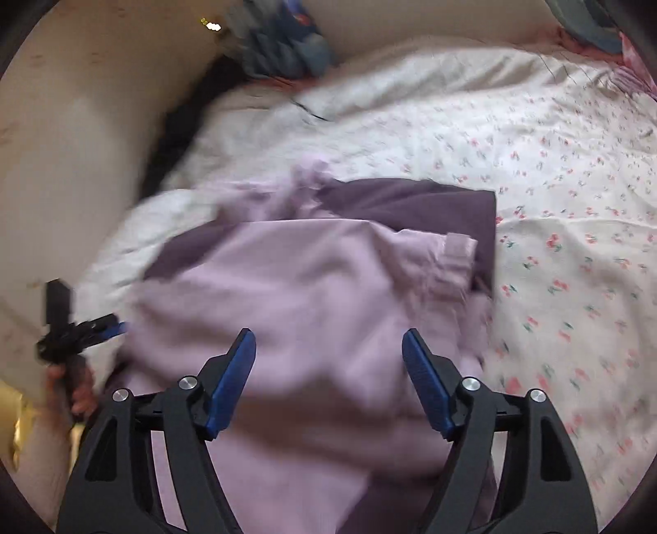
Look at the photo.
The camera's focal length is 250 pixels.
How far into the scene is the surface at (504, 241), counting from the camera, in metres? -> 0.186 m
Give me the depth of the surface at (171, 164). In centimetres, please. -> 65.9 cm
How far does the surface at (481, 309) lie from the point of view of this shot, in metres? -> 0.155 m
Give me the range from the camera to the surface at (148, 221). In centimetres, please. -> 52.3 cm
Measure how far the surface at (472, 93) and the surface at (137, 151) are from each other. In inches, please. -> 44.1 in
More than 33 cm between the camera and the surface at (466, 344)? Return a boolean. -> false
